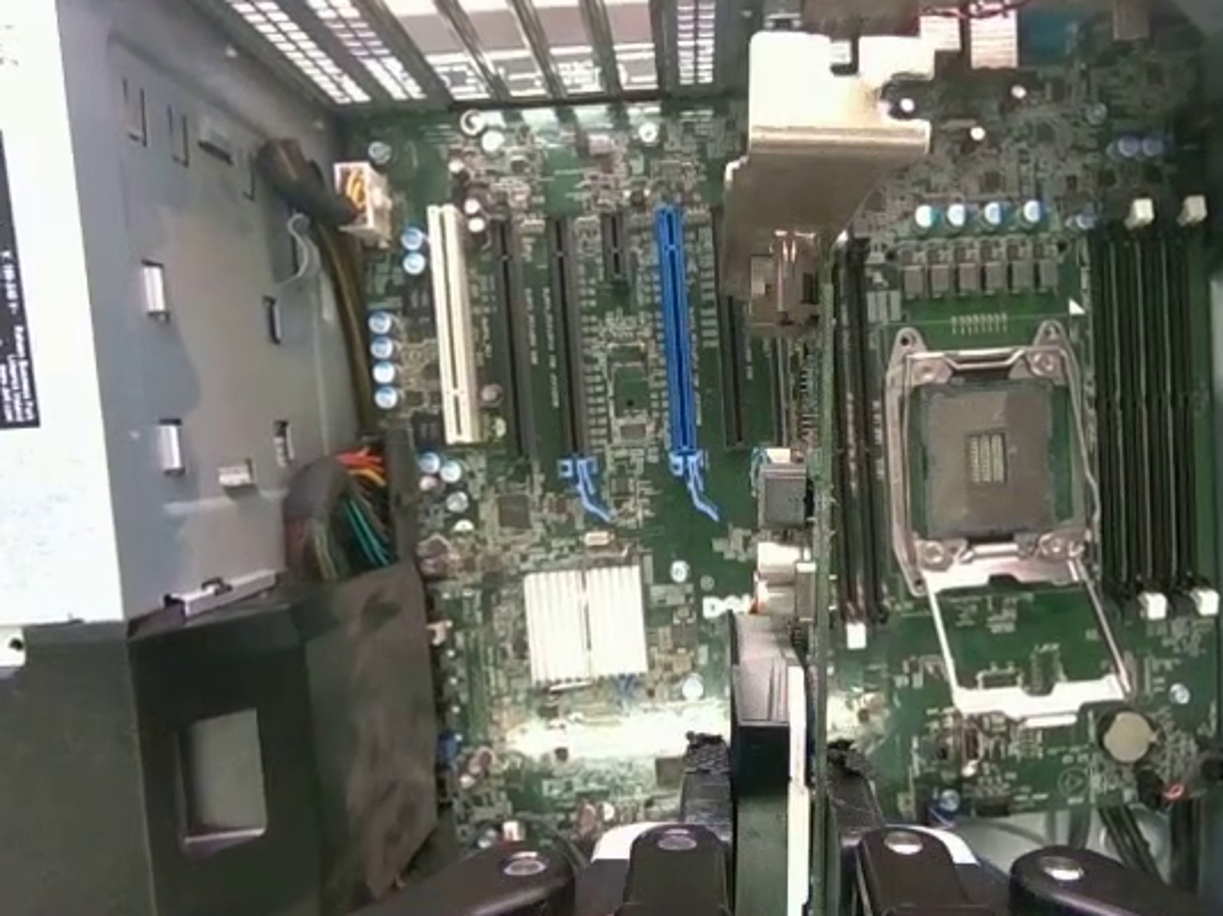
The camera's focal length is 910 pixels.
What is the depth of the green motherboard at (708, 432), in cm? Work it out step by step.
True size: about 30.4 cm
Edge pixels: (419, 449), (1208, 404)
Size in the image = sqrt((1208 - 419)^2 + (449 - 404)^2) = 790 px
Distance from the camera = focal length * true size / size in the image = 910 * 30.4 / 790 = 35.0 cm
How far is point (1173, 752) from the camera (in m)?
0.359
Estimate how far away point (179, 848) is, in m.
0.205
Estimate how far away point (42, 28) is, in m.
0.190
